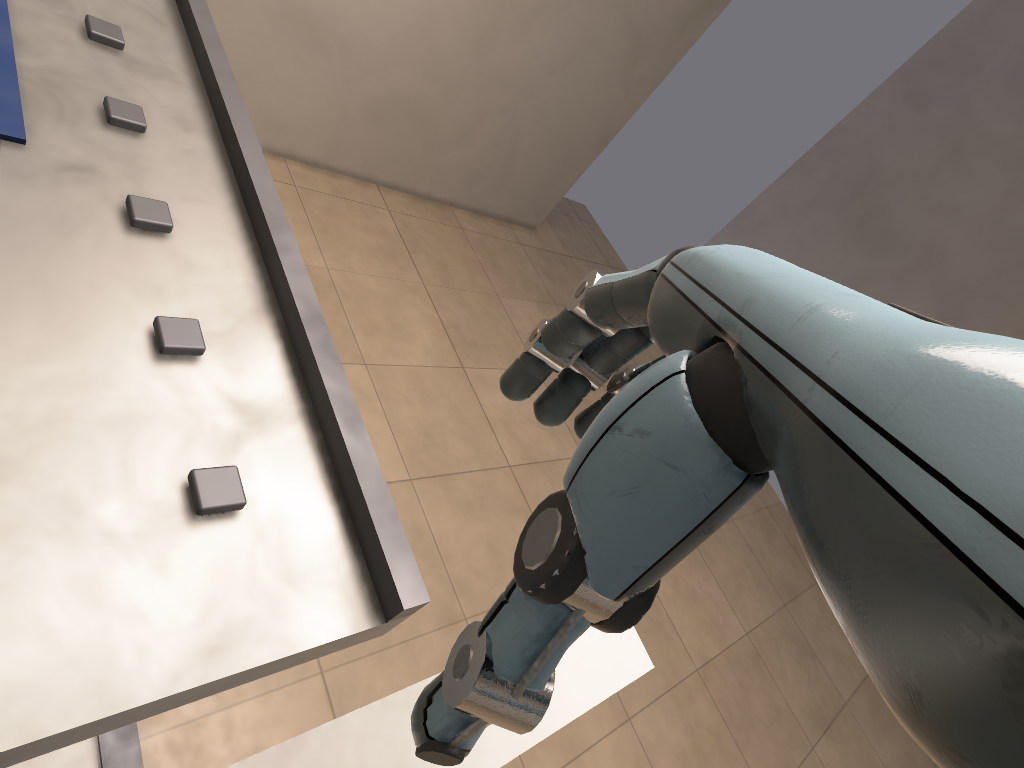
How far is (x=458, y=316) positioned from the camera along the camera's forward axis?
231.3 cm

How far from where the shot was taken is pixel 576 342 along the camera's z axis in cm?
21.9

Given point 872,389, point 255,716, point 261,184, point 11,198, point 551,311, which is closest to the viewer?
point 872,389

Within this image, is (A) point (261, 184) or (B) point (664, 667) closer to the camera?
(A) point (261, 184)

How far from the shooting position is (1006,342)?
69 mm

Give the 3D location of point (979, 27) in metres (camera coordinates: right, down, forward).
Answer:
(2.584, -1.971, 3.331)

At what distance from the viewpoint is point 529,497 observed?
1.948m

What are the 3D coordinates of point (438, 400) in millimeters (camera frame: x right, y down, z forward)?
(-239, 54, 1956)

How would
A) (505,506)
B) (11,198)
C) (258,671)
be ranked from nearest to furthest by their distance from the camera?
(258,671) → (11,198) → (505,506)

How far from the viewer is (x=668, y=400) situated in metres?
0.105

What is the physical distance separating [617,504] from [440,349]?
2.036 metres

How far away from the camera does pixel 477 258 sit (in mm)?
2674

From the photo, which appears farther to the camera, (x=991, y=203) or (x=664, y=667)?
(x=991, y=203)

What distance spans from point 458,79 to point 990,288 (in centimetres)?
306.0

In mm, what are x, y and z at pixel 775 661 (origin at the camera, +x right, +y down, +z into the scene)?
(982, 1035, 2246)

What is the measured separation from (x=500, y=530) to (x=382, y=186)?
156.1 centimetres

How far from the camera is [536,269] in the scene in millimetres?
2974

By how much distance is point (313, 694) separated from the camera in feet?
3.952

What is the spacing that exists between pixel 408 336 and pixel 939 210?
127.49 inches

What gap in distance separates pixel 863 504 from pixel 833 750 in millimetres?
2684

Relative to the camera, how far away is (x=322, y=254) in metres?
2.034

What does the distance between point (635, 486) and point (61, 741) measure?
0.271m
